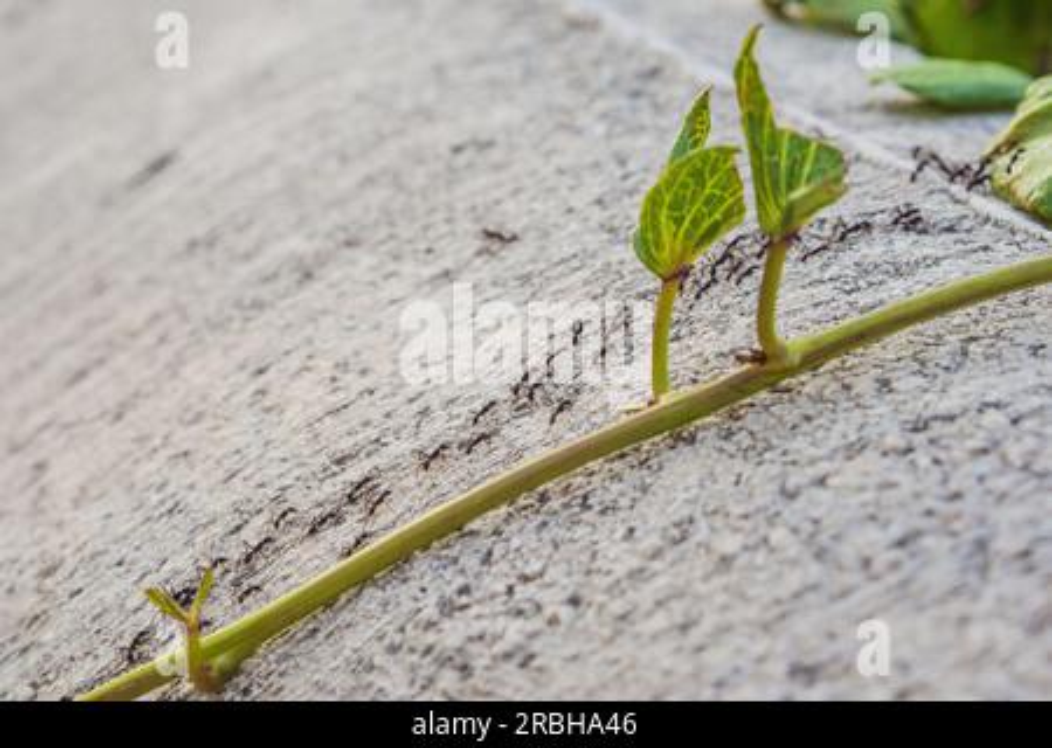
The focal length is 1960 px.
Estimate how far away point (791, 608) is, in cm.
24.5
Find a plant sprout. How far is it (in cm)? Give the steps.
Position in the image: (781, 185)
Opposite edges: (758, 26), (786, 361)
Size in the image = sqrt((786 - 758)**2 + (361 - 26)**2) = 336 px
True size ~ 4.4 cm
Distance = focal length * true size / size in the image = 1960 * 4.4 / 336 = 25.7 cm
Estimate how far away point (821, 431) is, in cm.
26.8
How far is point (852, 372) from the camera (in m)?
0.278
